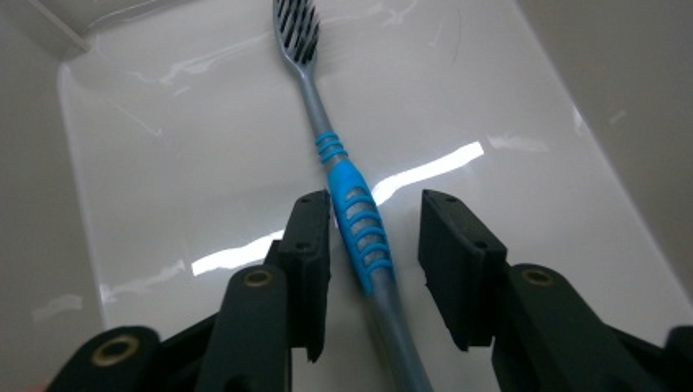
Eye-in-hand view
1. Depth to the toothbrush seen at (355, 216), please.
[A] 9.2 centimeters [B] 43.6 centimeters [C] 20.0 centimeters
A
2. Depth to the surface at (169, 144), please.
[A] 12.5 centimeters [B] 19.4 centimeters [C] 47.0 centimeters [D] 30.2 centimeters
A
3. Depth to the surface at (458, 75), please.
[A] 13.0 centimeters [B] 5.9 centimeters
A
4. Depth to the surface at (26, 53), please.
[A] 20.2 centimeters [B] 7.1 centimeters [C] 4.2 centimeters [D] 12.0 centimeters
D
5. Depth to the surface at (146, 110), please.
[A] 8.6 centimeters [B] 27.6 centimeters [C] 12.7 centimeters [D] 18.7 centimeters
C
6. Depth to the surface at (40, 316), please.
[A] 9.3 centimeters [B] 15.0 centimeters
A
